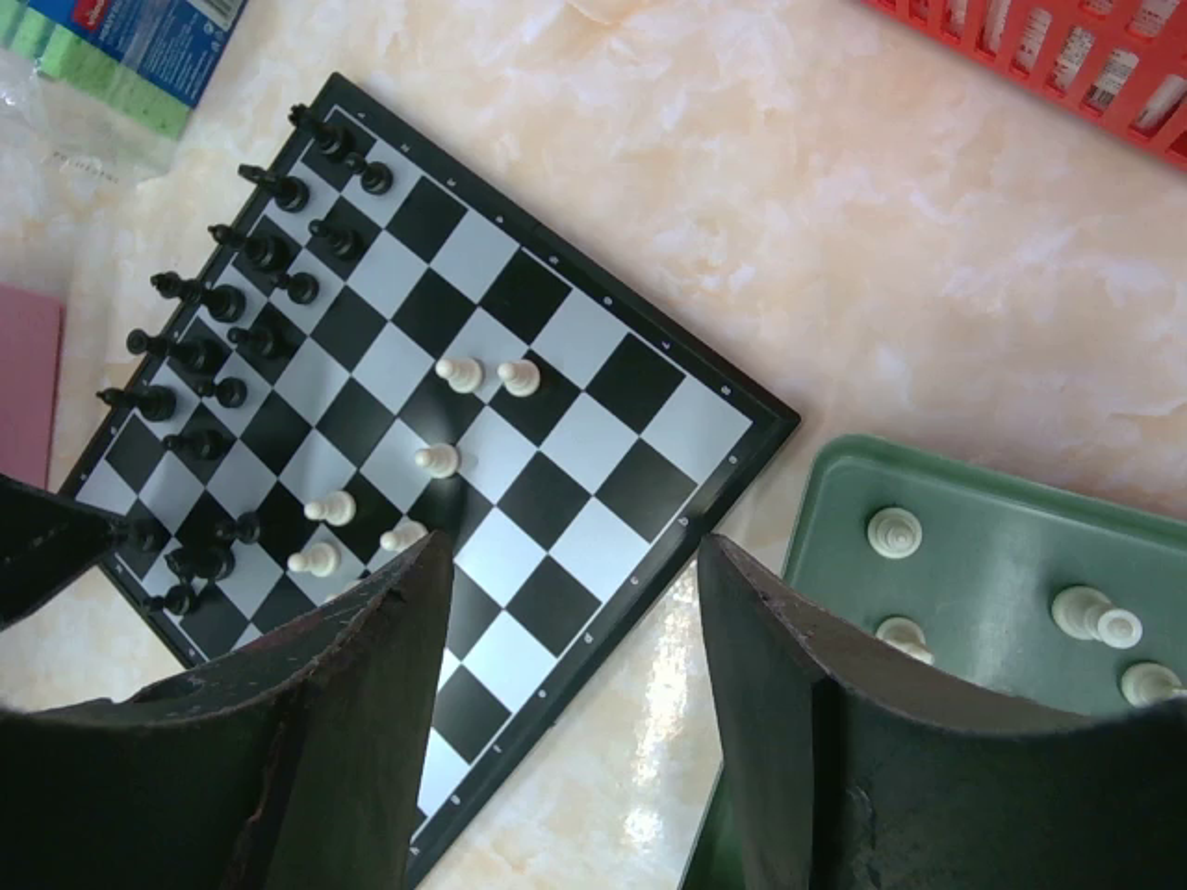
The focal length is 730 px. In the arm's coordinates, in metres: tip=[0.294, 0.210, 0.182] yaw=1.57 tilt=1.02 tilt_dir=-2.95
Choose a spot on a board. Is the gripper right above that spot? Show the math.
Board: at (557, 501)
Spot straight below the gripper: (698, 544)
Error right in the image: about -0.057 m
Error up in the image: about 0.018 m
Image right, in the arm's axes = (cos(yaw), sin(yaw)) = (cos(1.57), sin(1.57)) = (0.001, 1.000)
Image up, in the arm's axes = (-sin(yaw), cos(yaw)) = (-1.000, 0.001)
Move = error right * image right + error up * image up = -0.057 * (0.001, 1.000) + 0.018 * (-1.000, 0.001) = (-0.018, -0.057) m
Target = tip + move = (0.294, 0.210) + (-0.018, -0.057) = (0.276, 0.153) m
Length of the move = sqrt((-0.018)^2 + (-0.057)^2) = 0.060 m
Lined up (within 0.02 m)? 0.060 >= 0.02, so no
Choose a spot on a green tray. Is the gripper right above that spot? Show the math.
Green tray: at (985, 559)
Spot straight below the gripper: (698, 544)
Error right in the image: about 0.110 m
Error up in the image: about -0.005 m
Image right, in the arm's axes = (cos(yaw), sin(yaw)) = (cos(1.57), sin(1.57)) = (0.001, 1.000)
Image up, in the arm's axes = (-sin(yaw), cos(yaw)) = (-1.000, 0.001)
Move = error right * image right + error up * image up = 0.110 * (0.001, 1.000) + (-0.005) * (-1.000, 0.001) = (0.005, 0.110) m
Target = tip + move = (0.294, 0.210) + (0.005, 0.110) = (0.299, 0.320) m
Length of the move = sqrt(0.005^2 + 0.110^2) = 0.110 m
Lined up (within 0.02 m)? 0.110 >= 0.02, so no
